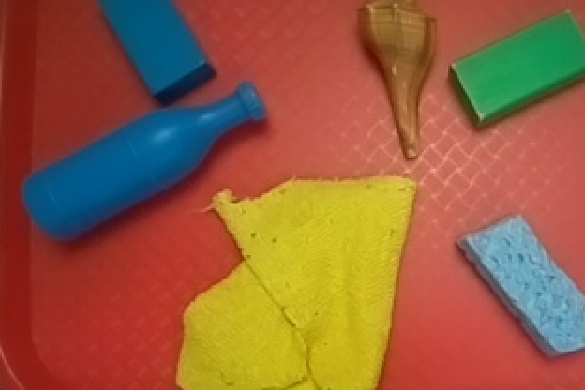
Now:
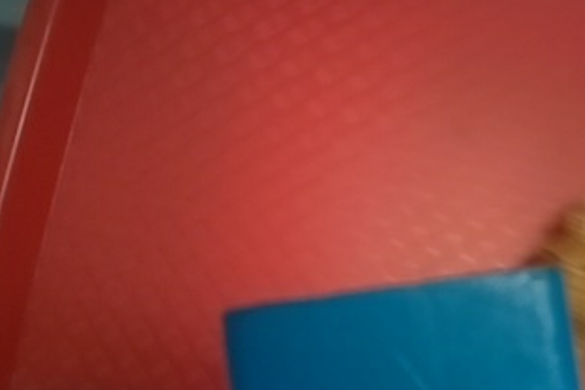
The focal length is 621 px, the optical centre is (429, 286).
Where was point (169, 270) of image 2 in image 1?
[122, 97]
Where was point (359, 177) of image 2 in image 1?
[232, 5]
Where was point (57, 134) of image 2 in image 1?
[30, 30]
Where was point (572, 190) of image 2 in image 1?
out of view
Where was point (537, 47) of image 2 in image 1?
out of view
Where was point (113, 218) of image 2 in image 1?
[78, 74]
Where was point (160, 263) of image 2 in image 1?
[115, 94]
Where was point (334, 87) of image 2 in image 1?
out of view
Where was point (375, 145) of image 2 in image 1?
out of view
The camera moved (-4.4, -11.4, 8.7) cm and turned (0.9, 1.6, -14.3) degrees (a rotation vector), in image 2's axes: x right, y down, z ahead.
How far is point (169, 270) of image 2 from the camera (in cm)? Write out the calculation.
In image 1: (122, 97)
Lens distortion: too large to triangulate
Depth ≈ 19.7 cm
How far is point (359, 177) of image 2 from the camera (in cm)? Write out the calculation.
In image 1: (232, 5)
Lens distortion: too large to triangulate
Depth ≈ 20.4 cm
